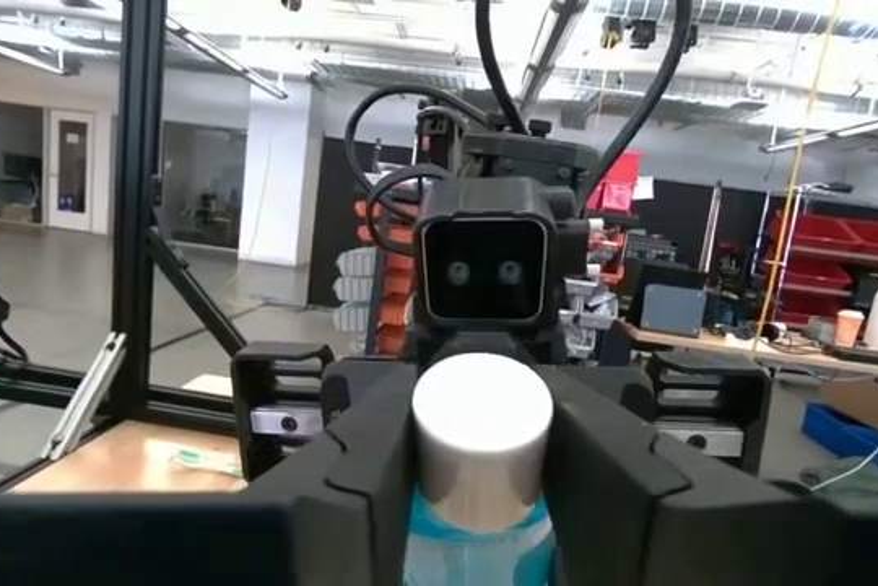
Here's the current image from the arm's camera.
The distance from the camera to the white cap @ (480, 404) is 8.6 centimetres.
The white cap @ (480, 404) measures 2.0 centimetres across.
